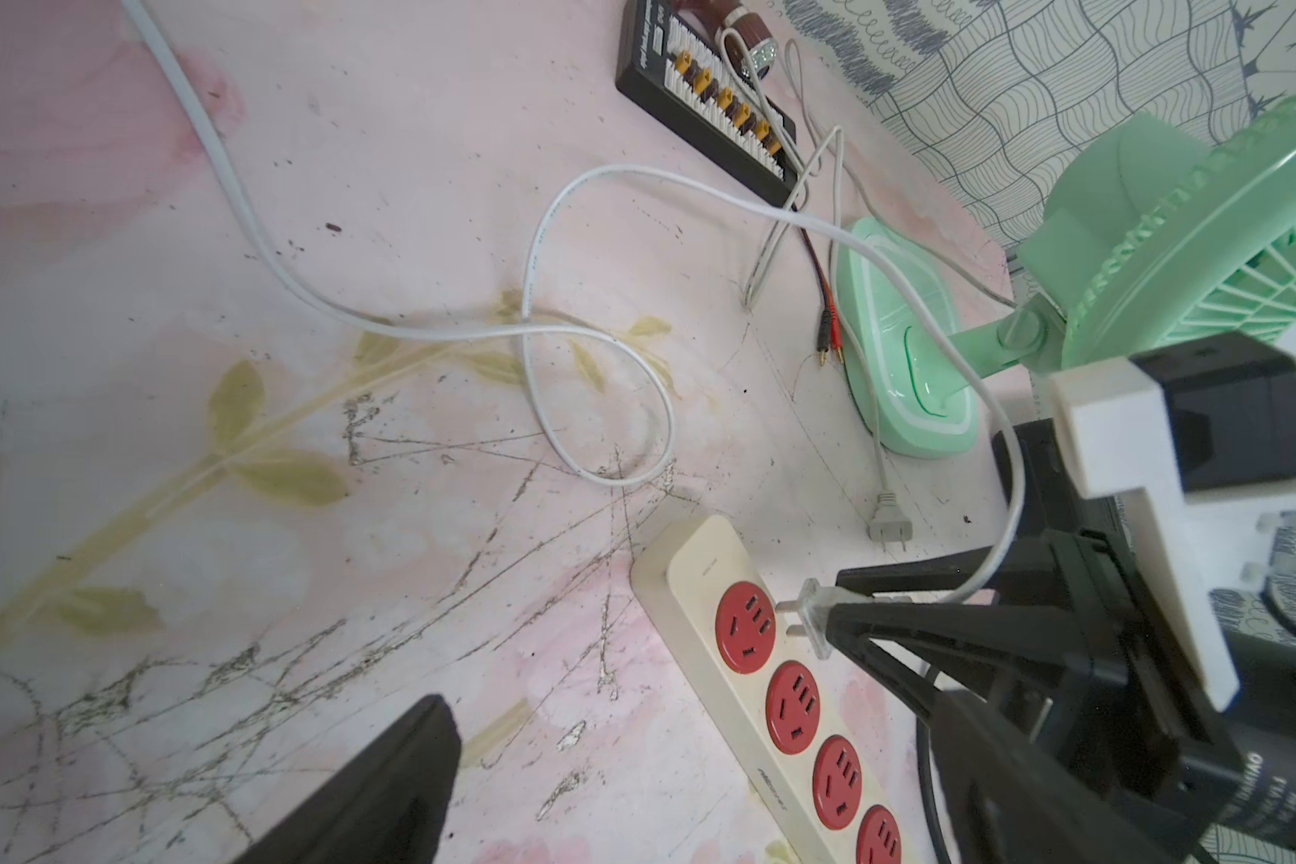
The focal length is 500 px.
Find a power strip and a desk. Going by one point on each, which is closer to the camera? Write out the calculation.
Power strip: pixel (690, 555), depth ≈ 21.8 cm
Desk: pixel (377, 233), depth ≈ 19.4 cm
Depths: 19.4 < 21.8
Closer to the camera: desk
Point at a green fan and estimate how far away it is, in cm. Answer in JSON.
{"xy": [920, 373], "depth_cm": 41.9}
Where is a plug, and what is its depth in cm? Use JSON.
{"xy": [813, 617], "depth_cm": 20.7}
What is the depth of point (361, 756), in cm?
7.7
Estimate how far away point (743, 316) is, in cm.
32.6
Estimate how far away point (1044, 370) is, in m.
0.362
